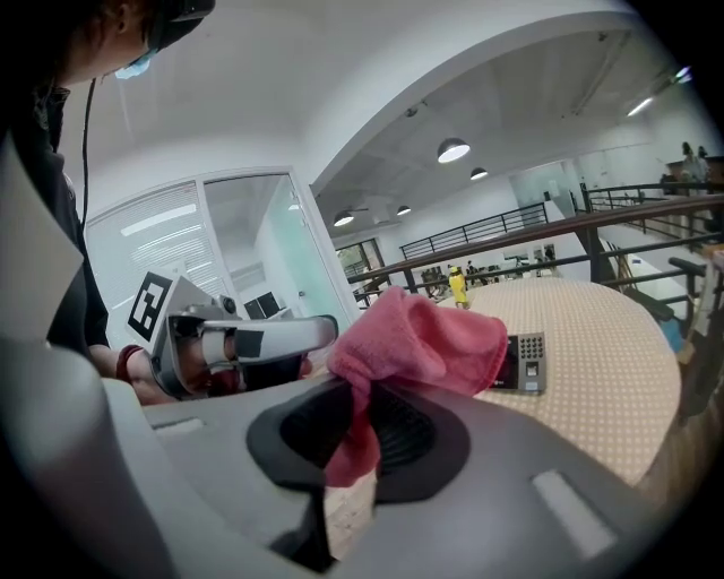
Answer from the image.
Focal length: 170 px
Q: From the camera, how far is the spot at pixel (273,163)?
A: It's roughly 1.613 meters from the lens.
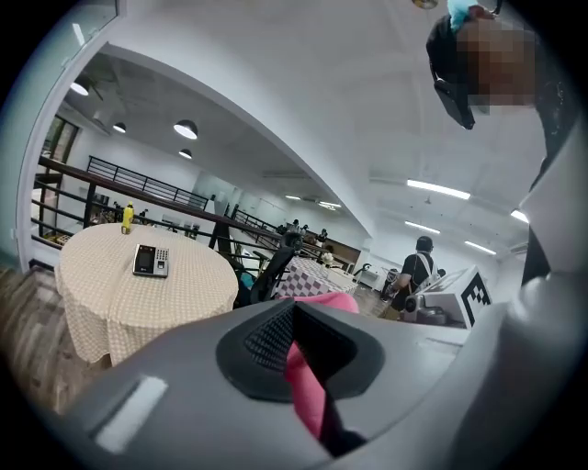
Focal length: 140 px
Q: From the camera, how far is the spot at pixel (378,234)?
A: It's roughly 6.378 meters from the lens.
